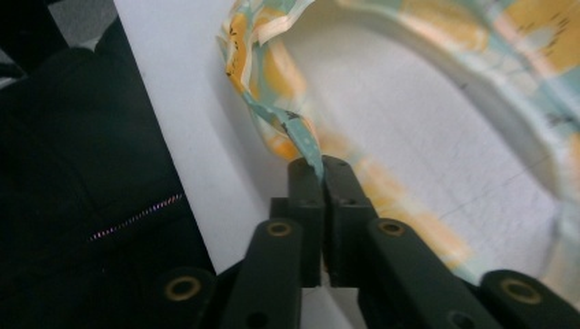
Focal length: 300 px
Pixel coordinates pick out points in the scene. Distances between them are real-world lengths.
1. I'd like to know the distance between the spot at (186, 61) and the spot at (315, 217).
approximately 5.9 in
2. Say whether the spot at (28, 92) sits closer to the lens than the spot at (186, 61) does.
no
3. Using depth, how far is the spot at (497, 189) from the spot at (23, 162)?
approximately 10.8 in
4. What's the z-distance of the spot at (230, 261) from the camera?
approximately 5.3 in
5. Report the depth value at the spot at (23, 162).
approximately 7.6 in
